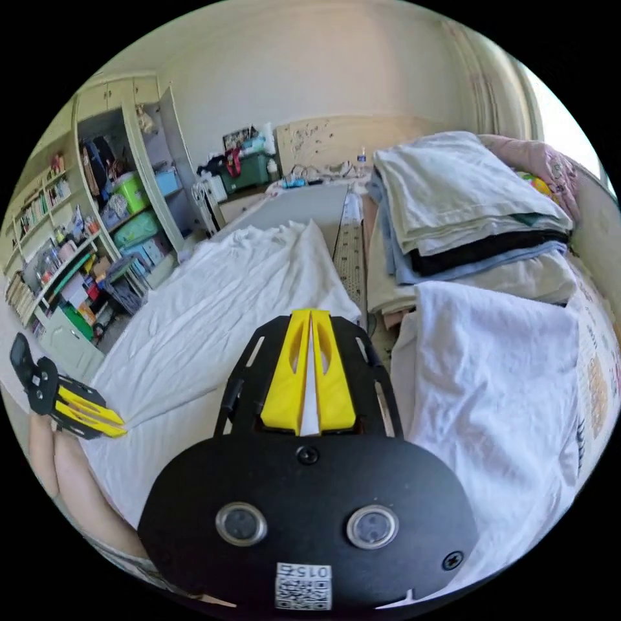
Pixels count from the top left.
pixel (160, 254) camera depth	2.11 m
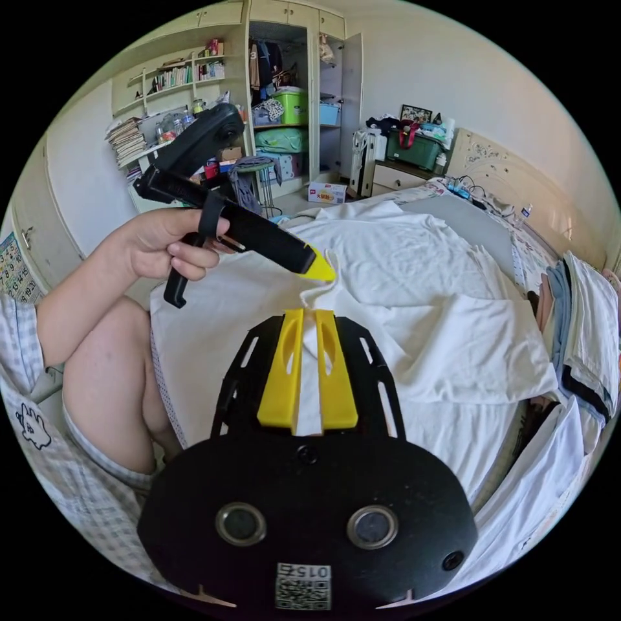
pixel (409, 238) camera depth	0.51 m
